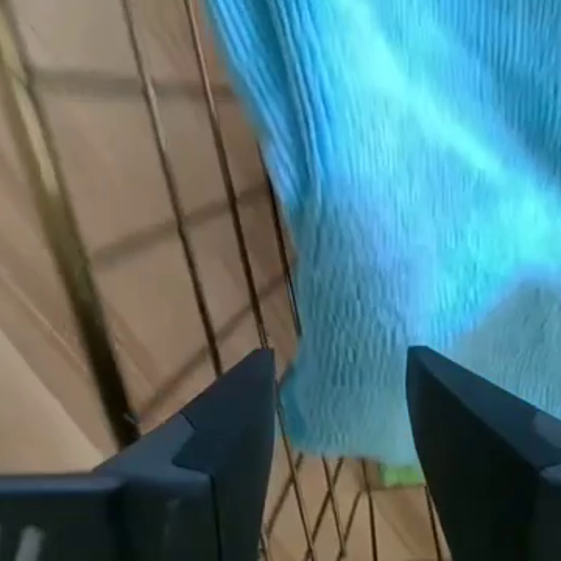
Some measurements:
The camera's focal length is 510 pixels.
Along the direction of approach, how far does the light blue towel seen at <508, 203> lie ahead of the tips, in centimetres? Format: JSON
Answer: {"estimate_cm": 6.0}
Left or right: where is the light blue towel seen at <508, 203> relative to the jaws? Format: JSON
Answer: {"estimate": "right"}
